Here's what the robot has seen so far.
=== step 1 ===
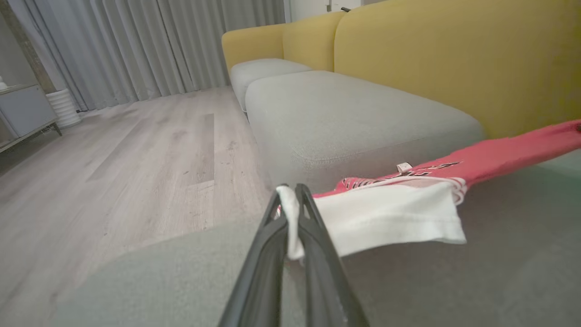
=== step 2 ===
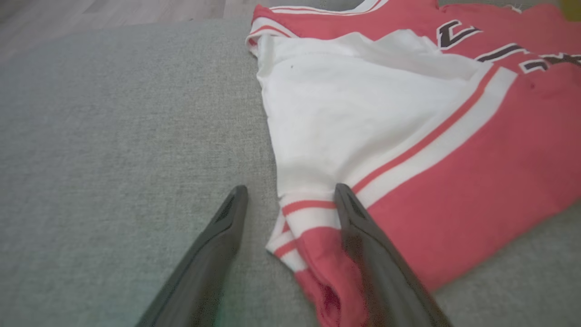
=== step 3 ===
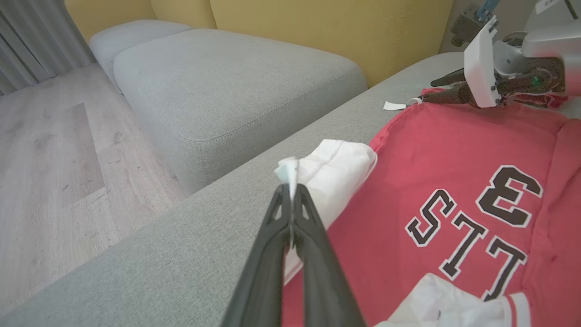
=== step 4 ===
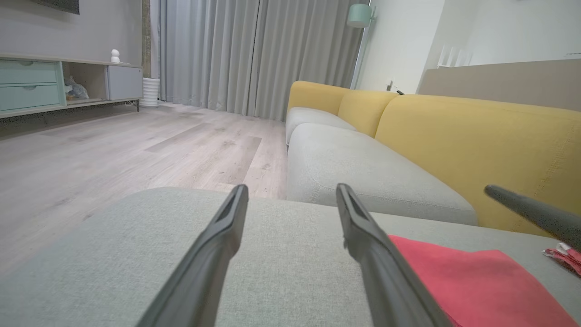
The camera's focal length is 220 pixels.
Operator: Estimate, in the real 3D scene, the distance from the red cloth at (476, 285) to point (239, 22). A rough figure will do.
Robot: Approx. 377 centimetres.
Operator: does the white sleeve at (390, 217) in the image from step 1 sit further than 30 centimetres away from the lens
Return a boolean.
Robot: False
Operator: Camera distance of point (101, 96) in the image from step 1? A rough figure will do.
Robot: Approx. 278 centimetres.
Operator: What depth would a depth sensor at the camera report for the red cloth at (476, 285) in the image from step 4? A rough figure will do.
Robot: Approx. 22 centimetres.
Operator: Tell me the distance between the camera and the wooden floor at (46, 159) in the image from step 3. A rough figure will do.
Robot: Approx. 107 centimetres.
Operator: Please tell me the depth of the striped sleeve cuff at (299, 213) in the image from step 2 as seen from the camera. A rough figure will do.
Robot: Approx. 9 centimetres.
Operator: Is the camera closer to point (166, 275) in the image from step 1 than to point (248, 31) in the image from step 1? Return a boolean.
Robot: True
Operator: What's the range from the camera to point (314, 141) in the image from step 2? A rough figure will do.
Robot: Approx. 11 centimetres.
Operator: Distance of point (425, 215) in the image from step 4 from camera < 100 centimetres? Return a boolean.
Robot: True
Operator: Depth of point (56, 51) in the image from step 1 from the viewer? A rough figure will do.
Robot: Approx. 243 centimetres.
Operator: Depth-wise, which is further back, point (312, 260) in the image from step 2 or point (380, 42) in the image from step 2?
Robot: Point (380, 42) in the image from step 2.
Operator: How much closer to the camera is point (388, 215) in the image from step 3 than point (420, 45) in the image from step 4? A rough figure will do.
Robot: 152 centimetres.
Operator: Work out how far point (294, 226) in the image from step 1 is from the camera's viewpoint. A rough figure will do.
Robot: Approx. 8 centimetres.
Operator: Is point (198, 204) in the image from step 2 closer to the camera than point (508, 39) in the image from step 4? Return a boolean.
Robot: True
